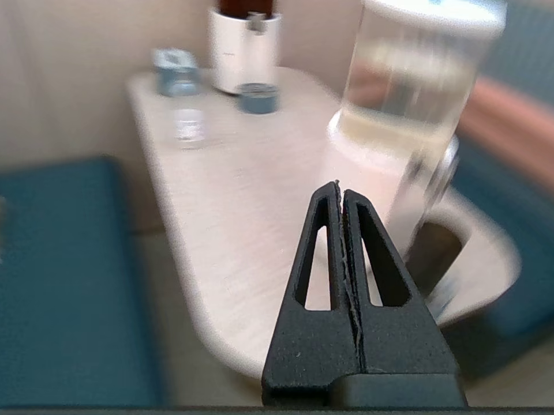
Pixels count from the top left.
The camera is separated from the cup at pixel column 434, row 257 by 21.3 inches.
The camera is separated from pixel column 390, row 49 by 18.7 inches.
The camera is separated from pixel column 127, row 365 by 32.4 inches.
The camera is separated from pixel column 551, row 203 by 51.0 inches.
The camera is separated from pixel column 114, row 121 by 55.5 inches.
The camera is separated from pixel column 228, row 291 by 24.8 inches.
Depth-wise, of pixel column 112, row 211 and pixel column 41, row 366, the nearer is pixel column 41, row 366.
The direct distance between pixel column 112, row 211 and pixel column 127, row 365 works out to 22.0 inches.
